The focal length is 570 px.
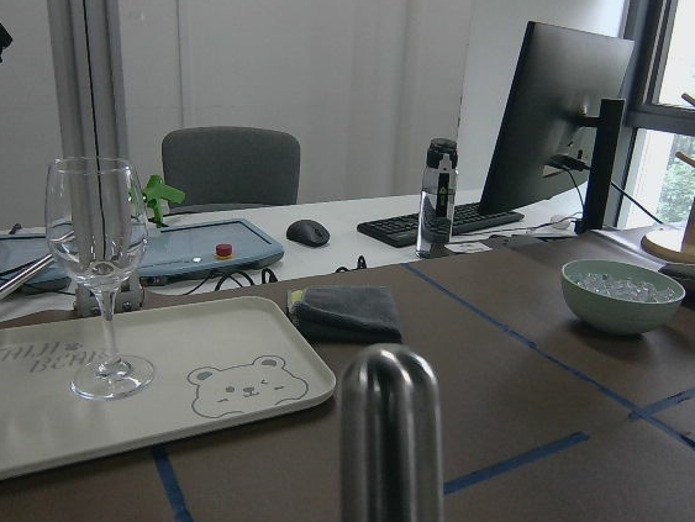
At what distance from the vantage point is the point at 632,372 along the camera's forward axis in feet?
1.916

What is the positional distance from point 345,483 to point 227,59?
106.72 inches

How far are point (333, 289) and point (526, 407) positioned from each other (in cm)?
27.9

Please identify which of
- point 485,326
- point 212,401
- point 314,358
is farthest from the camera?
point 485,326

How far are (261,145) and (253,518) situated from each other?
1.649 meters

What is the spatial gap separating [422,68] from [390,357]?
2.569 meters

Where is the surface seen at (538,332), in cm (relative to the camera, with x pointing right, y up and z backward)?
(22.0, -8.2, -65.8)

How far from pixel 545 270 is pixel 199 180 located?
1340 millimetres

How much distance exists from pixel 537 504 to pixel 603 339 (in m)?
0.299

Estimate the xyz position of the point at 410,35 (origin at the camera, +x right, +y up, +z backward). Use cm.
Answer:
(28.1, 100.9, -255.4)

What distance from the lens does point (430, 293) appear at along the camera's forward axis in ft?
2.467

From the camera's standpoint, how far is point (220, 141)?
6.180 feet

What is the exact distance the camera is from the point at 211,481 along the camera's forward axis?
0.409 m

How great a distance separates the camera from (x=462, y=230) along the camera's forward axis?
4.389ft

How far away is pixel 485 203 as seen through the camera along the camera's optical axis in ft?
3.211

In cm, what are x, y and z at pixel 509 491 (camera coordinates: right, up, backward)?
(11.7, -16.6, -41.4)

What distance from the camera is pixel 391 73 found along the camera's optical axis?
2.690 m

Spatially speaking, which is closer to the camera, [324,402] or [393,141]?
[324,402]

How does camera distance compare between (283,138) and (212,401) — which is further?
(283,138)

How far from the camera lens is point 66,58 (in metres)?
0.539

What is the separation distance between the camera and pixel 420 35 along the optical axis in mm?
2504

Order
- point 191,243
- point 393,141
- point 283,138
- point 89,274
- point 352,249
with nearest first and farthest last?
point 89,274 → point 191,243 → point 352,249 → point 283,138 → point 393,141

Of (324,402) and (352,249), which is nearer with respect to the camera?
(324,402)
